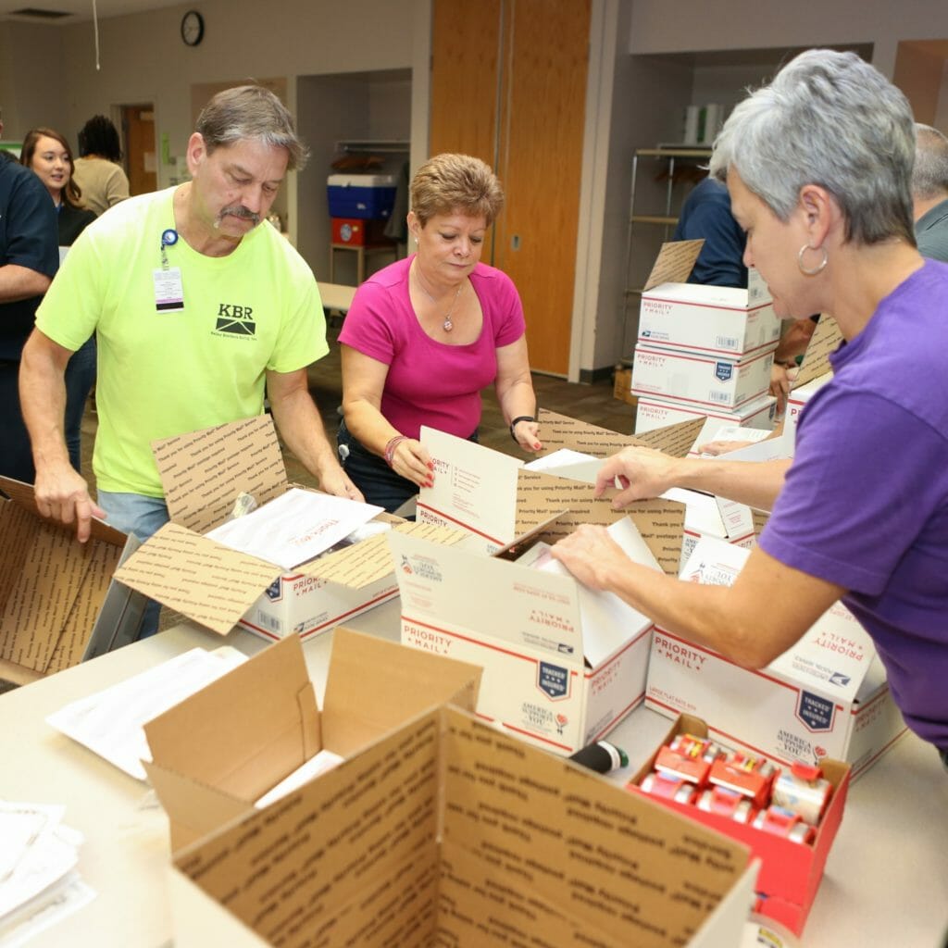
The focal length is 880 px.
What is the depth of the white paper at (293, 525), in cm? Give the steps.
Opposite edges: (205, 535), (381, 509)
Real span ~ 30.6 cm
Apparent span = sqrt((381 - 205)**2 + (535 - 509)**2) = 178 px
Distance = focal length * real span / apparent span = 880 * 30.6 / 178 = 151.3 cm
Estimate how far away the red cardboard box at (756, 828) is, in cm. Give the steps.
Opposite edges: (628, 785), (828, 853)
Real span ~ 21.1 cm
Apparent span = sqrt((828 - 628)**2 + (853 - 785)**2) = 211 px
Distance = focal length * real span / apparent span = 880 * 21.1 / 211 = 88.0 cm
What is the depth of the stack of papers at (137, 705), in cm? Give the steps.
Opposite edges: (227, 646), (121, 772)
Real span ~ 22.5 cm
Apparent span = sqrt((227 - 121)**2 + (772 - 646)**2) = 165 px
Distance = focal length * real span / apparent span = 880 * 22.5 / 165 = 120.0 cm
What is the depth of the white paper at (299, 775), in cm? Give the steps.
Opposite edges: (254, 805), (339, 754)
Real span ~ 12.1 cm
Apparent span = sqrt((339 - 254)**2 + (805 - 754)**2) = 99 px
Distance = focal length * real span / apparent span = 880 * 12.1 / 99 = 107.6 cm
